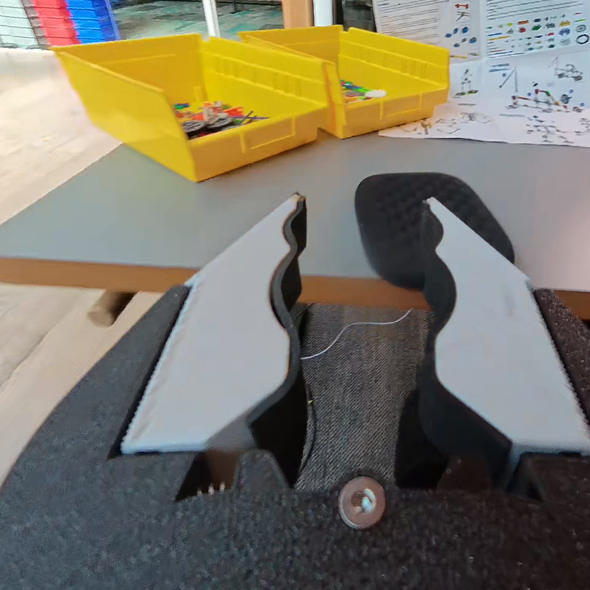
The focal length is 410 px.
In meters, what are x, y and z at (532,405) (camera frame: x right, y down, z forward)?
(0.040, 0.019, 0.065)

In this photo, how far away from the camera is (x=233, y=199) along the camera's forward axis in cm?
43.3

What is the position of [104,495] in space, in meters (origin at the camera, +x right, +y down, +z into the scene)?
(-0.025, 0.027, 0.066)

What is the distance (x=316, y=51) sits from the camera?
721mm

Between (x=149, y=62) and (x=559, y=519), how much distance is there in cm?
72.7

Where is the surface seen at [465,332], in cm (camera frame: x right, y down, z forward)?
(3.5, 0.8, 7.9)

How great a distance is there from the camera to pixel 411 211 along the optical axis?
14.11 inches

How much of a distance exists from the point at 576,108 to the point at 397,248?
1.923 ft

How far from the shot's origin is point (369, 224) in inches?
13.66

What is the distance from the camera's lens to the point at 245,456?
0.066m

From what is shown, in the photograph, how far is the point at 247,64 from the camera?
0.583 metres

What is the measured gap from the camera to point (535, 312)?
80 mm

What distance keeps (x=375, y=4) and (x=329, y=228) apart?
53.2 cm

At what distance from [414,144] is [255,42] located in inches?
12.03

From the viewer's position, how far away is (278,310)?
9.1cm

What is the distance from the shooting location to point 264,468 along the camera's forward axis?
0.064m
